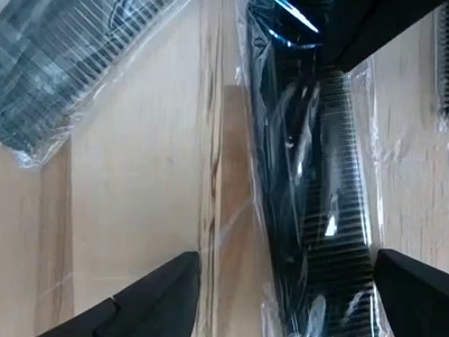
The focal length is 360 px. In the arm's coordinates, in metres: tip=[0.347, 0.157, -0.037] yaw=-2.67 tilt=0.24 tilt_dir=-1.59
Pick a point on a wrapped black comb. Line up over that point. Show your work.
Wrapped black comb: pixel (311, 192)
Going straight down, the gripper lands at: (294, 263)
Gap right in the picture ≈ 0.004 m
Gap up in the picture ≈ 0.021 m
Picture right, in the arm's axes = (cos(yaw), sin(yaw)) = (cos(-2.67), sin(-2.67)) = (-0.891, -0.454)
Picture up, in the arm's axes = (-sin(yaw), cos(yaw)) = (0.454, -0.891)
Move = gap right · picture right + gap up · picture up = 0.004 · (-0.891, -0.454) + 0.021 · (0.454, -0.891) = (0.006, -0.021) m
Goal = tip + move = (0.347, 0.157) + (0.006, -0.021) = (0.353, 0.136) m
Length of the move = √(0.006² + (-0.021)²) = 0.022 m
Lined up to begin with (within 0.02 m)? 0.022 ≥ 0.02, so no
